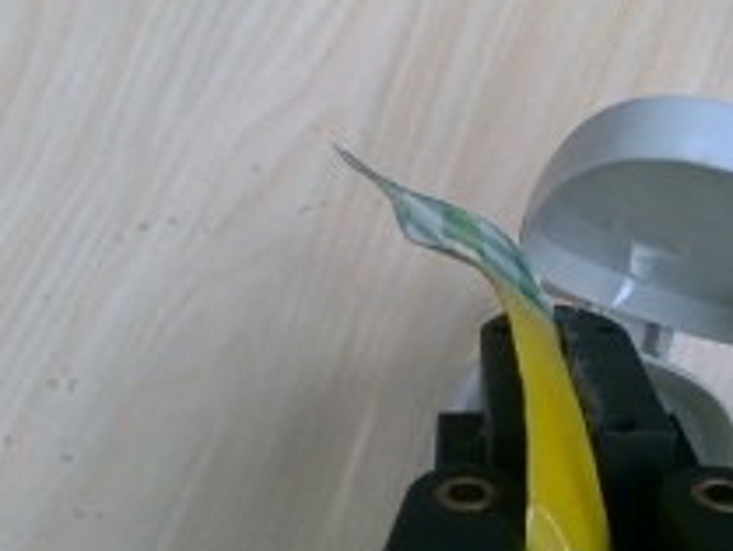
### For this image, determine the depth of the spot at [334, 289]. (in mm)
288 mm

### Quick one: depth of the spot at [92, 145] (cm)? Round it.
30 cm

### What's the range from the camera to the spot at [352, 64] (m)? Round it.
0.31 m

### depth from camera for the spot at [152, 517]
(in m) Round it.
0.27 m

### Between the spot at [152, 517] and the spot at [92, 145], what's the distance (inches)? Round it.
5 in

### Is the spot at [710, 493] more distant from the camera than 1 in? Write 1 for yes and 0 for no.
1

